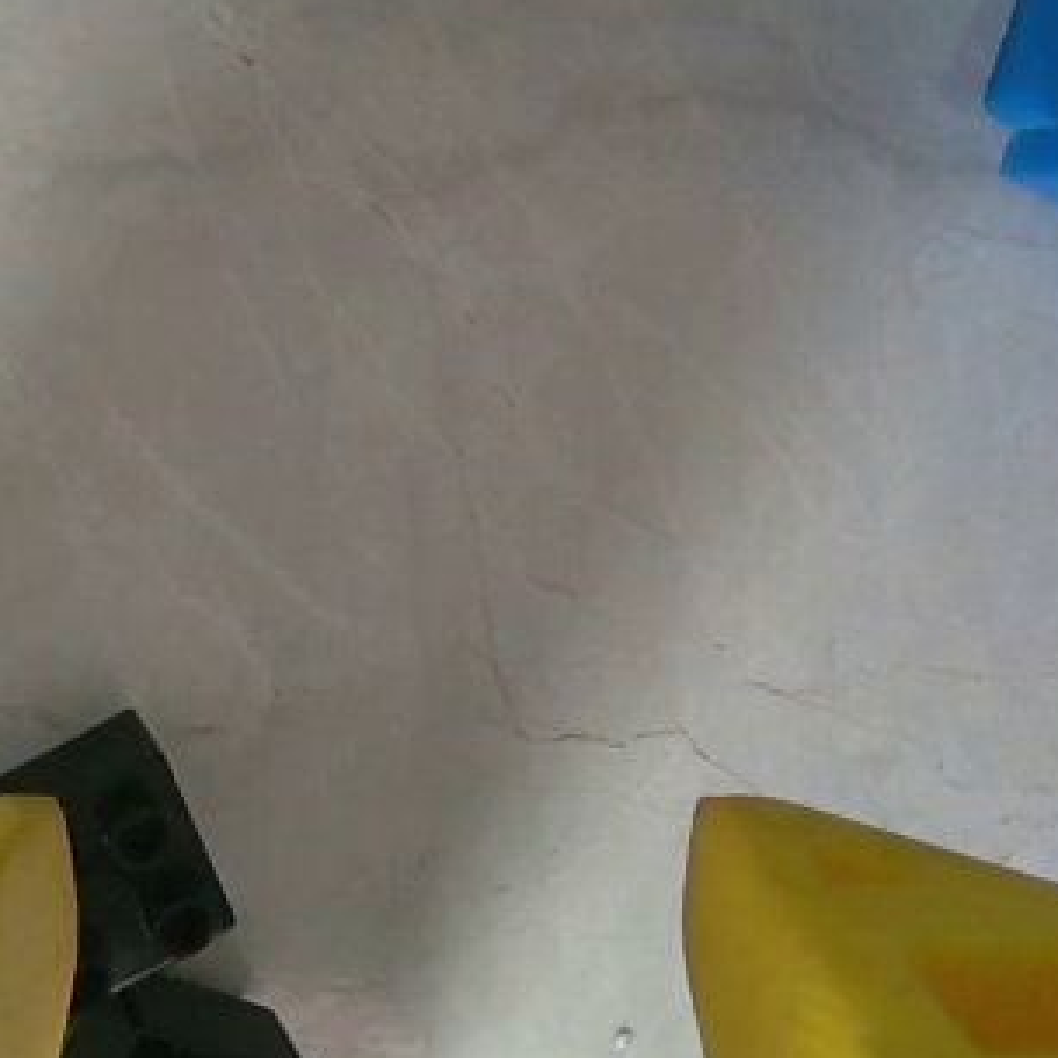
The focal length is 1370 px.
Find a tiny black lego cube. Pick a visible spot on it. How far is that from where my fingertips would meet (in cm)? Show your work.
Where the fingertips would meet: pixel (377, 873), depth ≈ 9.3 cm
Tiny black lego cube: pixel (151, 892), depth ≈ 20.0 cm
Forward = object depth − fingertip depth = 20.0 − 9.3 = 10.7 cm
Right of the fingertips ≈ -3.2 cm
Down from the fingertips ≈ 4.4 cm
Straight-line distance = √(forward² + right² + down²) = √(10.7² + (-3.2)² + 4.4²) = 12.0 cm
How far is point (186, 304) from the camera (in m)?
0.21
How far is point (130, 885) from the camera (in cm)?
19.9
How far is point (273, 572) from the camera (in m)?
0.22
